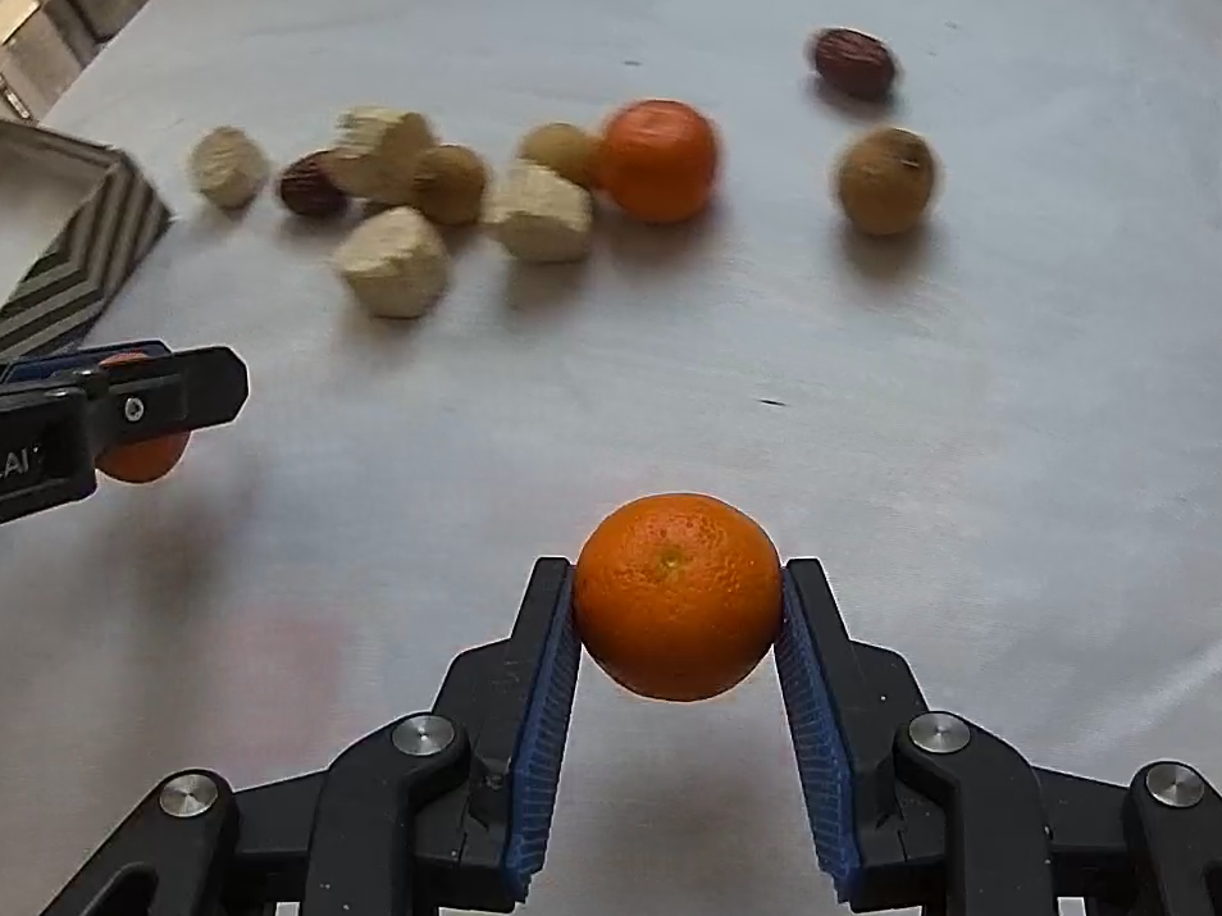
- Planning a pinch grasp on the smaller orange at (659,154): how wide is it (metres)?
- Around 0.031 m
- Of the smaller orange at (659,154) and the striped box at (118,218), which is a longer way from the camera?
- The striped box
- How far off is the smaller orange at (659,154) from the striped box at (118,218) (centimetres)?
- Around 20.1 cm
